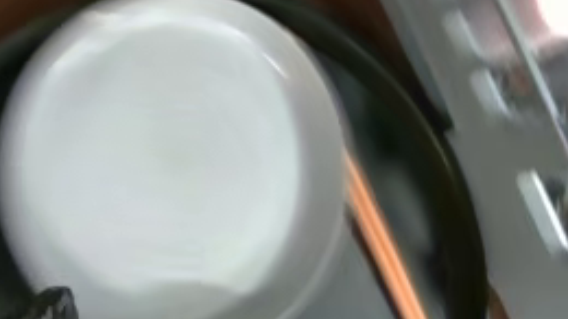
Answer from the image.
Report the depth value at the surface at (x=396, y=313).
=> That's 450 mm.
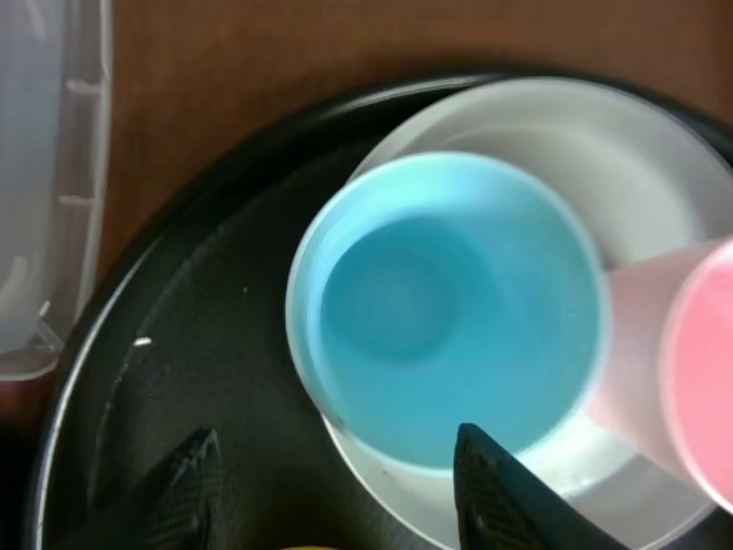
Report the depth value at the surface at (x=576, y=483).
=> That's 210 mm.
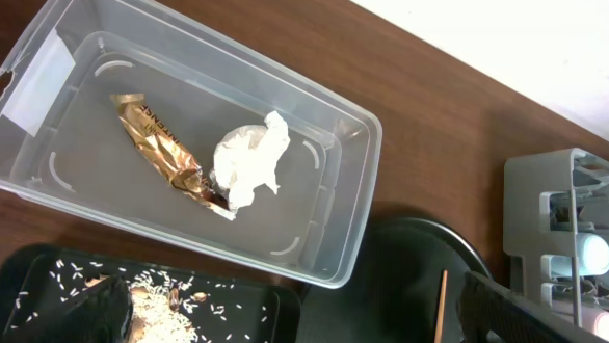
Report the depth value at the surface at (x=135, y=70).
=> That's 367 mm.
